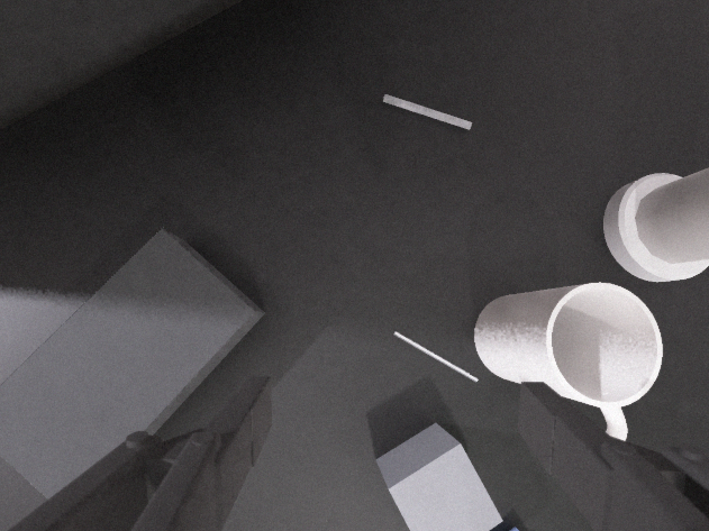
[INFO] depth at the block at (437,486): 24.6 centimeters
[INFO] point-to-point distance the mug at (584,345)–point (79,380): 33.3 centimeters
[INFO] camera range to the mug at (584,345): 28.2 centimeters
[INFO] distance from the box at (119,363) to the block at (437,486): 21.0 centimeters
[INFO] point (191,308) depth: 25.4 centimeters
